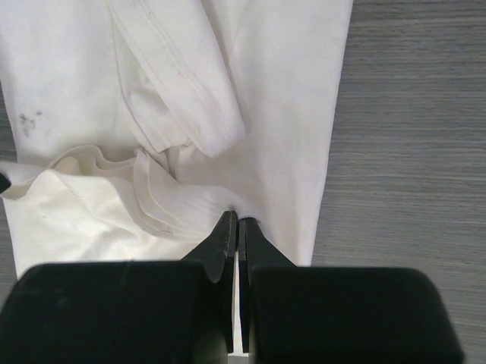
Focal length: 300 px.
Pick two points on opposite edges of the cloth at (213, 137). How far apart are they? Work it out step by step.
Physical size: about 23.7 cm
Edges: (14, 137), (329, 137)
Size in the image = 329 - 14 = 315 px
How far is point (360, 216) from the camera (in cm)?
21.9
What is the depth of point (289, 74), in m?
0.187
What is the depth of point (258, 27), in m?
0.179
